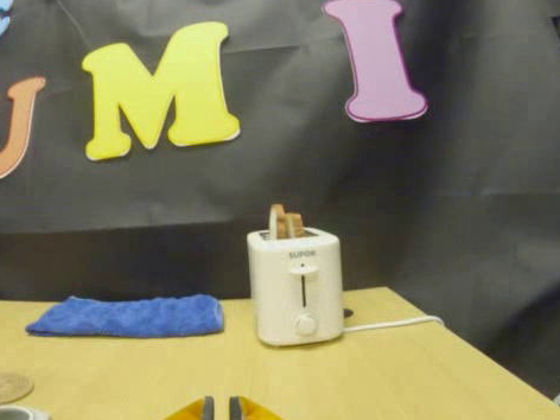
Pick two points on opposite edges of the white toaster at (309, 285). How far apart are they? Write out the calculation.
True size ≈ 12.5 cm
Edge pixels: (251, 289), (341, 284)
Apparent size = sqrt((341 - 251)^2 + (289 - 284)^2) = 90 px
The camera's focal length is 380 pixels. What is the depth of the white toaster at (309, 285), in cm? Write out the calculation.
Distance from the camera = focal length * true size / apparent size = 380 * 12.5 / 90 = 52.8 cm
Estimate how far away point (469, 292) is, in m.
0.623
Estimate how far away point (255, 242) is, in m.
0.556
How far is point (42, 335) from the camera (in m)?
0.596
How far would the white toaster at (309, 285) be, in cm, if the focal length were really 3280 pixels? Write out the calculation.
Distance from the camera = focal length * true size / apparent size = 3280 * 12.5 / 90 = 455.6 cm
